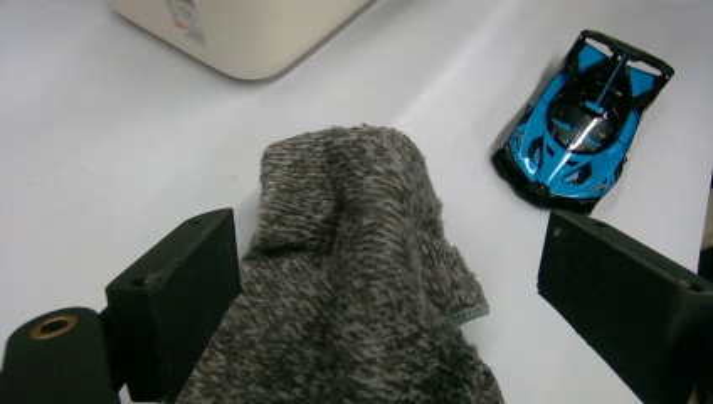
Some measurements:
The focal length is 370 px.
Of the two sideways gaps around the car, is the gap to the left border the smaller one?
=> no
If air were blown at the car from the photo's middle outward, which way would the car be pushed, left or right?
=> right
